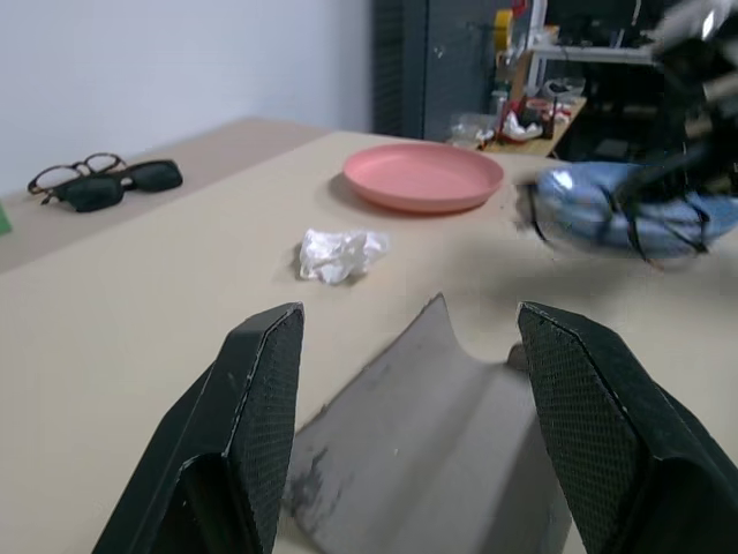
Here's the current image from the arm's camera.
Which is the more distant of the spot at (x=374, y=304) and the spot at (x=258, y=368)? Answer: the spot at (x=374, y=304)
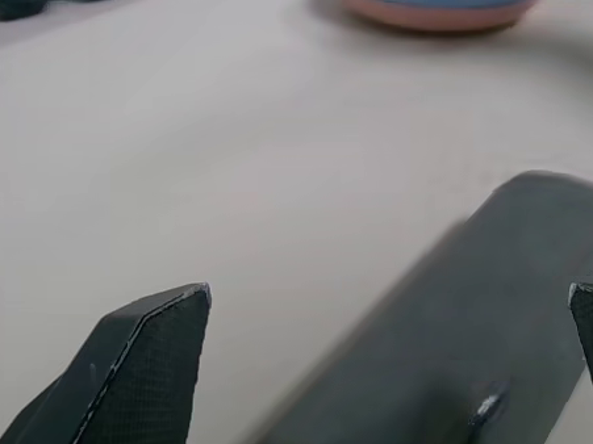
Which is the more distant of the spot at (x=132, y=403) and the spot at (x=487, y=334)? Answer: the spot at (x=487, y=334)
